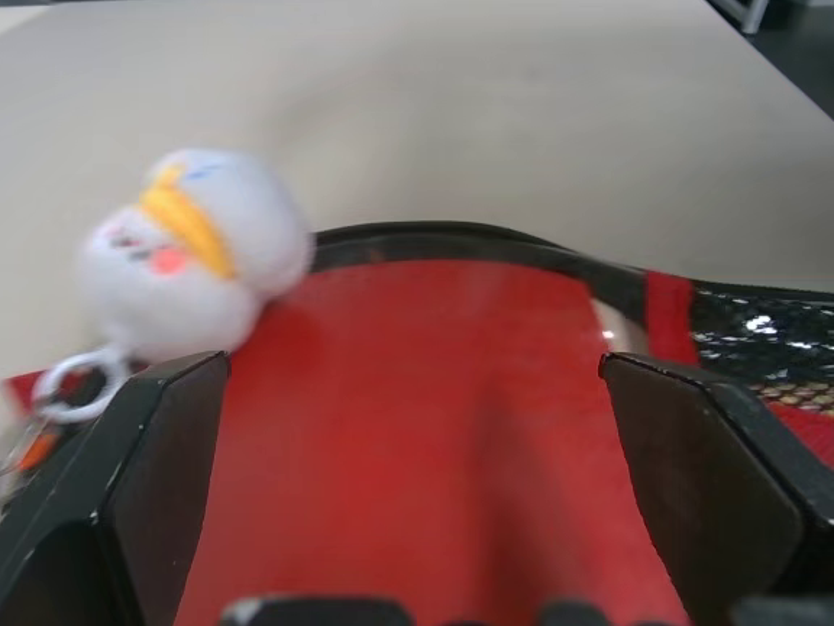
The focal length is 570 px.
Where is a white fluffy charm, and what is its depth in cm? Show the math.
Location: (178, 271)
Endpoints: (47, 416), (273, 175)
Apparent span = √((273 − 47)² + (416 − 175)²) = 330 px
Actual span ≈ 9.5 cm
Depth = focal length × actual span ÷ apparent span = 570 × 9.5 ÷ 330 = 16.4 cm
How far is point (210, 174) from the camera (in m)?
0.165
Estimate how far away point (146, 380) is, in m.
0.077
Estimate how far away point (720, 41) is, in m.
0.342
